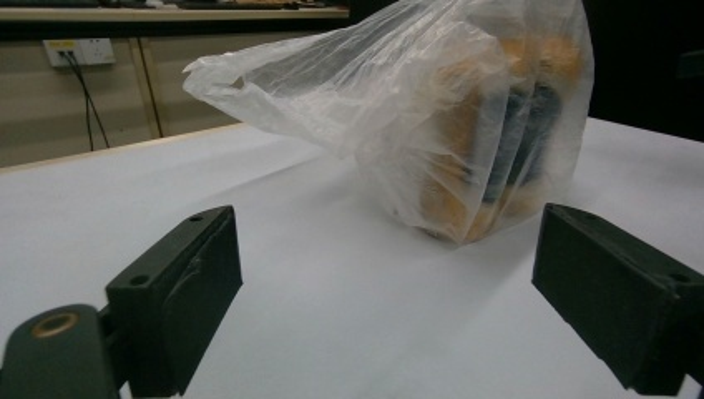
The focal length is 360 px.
Can you see the bag?

Yes

Is it the case that point [322, 64] is closer to the camera than point [20, 93]?

Yes

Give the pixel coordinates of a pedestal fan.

The camera can't see the pedestal fan from here.

